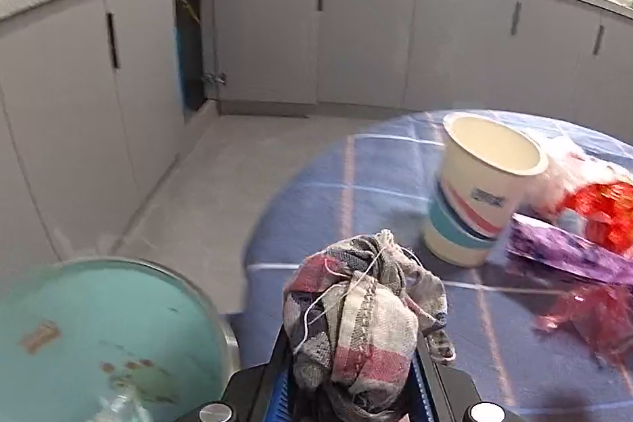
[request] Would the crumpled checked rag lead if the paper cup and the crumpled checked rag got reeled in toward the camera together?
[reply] yes
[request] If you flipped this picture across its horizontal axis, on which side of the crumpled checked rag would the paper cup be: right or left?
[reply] right
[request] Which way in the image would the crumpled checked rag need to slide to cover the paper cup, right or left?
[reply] right
